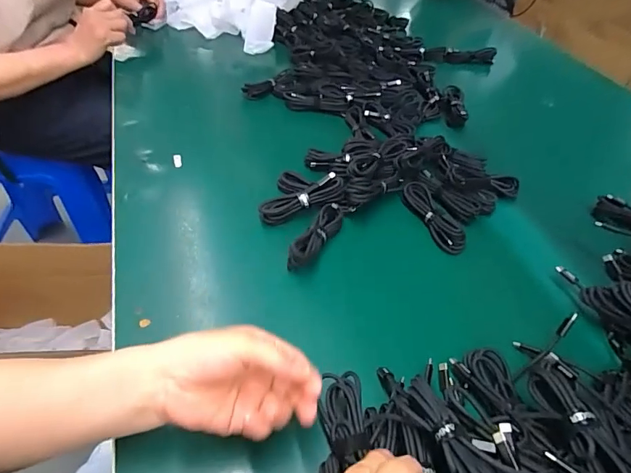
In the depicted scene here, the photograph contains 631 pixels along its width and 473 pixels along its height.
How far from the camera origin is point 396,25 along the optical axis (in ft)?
3.312

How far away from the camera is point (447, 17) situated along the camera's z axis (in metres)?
1.410

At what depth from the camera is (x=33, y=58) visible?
0.724 metres

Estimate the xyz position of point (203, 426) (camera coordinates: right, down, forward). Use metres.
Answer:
(-0.078, 0.133, 0.291)

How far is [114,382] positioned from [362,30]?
2.881 ft

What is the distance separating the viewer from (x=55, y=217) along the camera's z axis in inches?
59.30

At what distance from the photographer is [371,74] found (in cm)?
80.2

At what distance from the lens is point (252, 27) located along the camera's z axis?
3.009 feet

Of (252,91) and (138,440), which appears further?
(252,91)

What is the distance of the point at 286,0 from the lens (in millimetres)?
923

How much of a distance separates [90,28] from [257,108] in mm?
332

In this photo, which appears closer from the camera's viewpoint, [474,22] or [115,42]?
[115,42]

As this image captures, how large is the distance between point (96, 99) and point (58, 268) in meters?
0.399

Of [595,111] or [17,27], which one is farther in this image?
[595,111]

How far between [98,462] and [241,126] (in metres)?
0.597

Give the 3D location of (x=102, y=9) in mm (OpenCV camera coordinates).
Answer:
(-393, -419, 770)

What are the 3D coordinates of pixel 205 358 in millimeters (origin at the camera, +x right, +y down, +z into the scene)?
(-76, 84, 288)

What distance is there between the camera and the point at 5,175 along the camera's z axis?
965 millimetres

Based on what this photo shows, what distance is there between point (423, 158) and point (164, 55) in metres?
0.628

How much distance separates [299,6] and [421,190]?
24.64 inches

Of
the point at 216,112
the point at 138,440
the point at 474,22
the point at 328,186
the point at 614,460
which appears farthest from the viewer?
the point at 474,22

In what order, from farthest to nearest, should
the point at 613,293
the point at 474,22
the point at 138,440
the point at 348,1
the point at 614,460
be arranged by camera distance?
1. the point at 474,22
2. the point at 348,1
3. the point at 613,293
4. the point at 138,440
5. the point at 614,460

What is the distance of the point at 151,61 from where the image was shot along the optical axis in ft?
2.750
